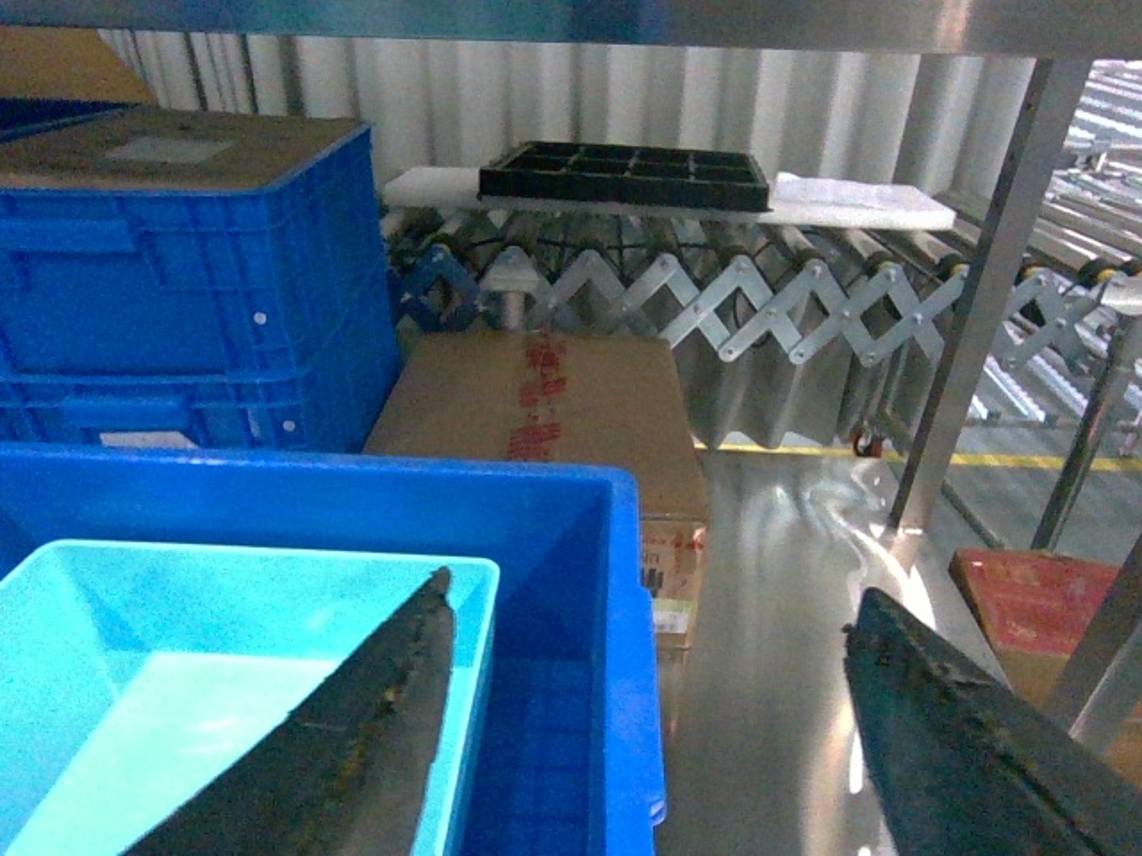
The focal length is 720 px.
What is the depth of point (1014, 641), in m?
0.913
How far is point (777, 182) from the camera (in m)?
1.304
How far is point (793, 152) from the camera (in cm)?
156.8
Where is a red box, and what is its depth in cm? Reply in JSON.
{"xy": [1026, 598], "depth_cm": 96.8}
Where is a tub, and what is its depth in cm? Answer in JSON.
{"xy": [163, 662], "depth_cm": 53.2}
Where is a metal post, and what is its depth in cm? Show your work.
Location: (973, 288)
Edge pixels: (965, 284), (1007, 298)
Apparent size = √((1007 − 965)² + (298 − 284)²) = 44 px
Real size ≈ 5.0 cm
Depth = focal length × real size ÷ apparent size = 720 × 5.0 ÷ 44 = 81.8 cm
